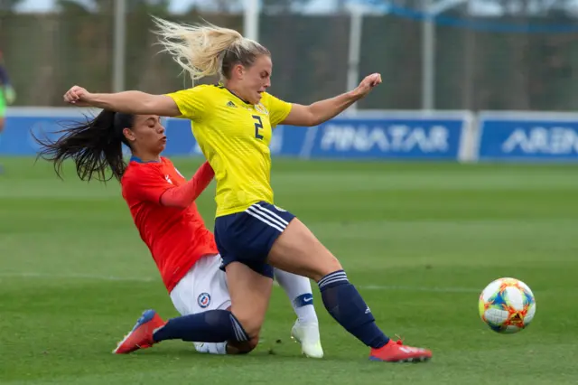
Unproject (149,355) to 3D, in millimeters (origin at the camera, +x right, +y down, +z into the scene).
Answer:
(-753, 880, 13875)

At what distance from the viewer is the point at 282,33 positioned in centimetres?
7312

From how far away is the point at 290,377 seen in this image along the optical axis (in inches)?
480

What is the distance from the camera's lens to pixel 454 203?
119ft

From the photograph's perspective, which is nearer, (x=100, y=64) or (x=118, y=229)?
(x=118, y=229)

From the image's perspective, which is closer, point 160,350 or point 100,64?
point 160,350

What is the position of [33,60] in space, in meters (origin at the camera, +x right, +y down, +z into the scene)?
(-7.51, -3.89, 75.62)

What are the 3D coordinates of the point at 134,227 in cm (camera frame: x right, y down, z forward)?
(-177, 40, 2930)

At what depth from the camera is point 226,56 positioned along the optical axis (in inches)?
548

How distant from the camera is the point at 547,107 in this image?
69.6 m

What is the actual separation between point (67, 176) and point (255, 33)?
16.7 metres

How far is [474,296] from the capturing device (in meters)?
18.5

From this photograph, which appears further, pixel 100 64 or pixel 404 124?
pixel 100 64

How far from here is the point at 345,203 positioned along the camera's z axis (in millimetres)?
36375

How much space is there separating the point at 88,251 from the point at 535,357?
1134 centimetres

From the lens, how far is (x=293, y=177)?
154ft

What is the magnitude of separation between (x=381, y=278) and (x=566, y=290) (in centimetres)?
208

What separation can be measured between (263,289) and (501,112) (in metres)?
55.8

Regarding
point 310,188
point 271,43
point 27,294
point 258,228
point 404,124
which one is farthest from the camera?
point 271,43

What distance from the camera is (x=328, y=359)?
1356 centimetres

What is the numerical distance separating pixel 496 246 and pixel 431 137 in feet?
116

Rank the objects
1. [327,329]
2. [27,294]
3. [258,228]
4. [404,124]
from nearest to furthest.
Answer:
[258,228]
[327,329]
[27,294]
[404,124]

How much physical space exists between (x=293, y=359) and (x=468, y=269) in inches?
328
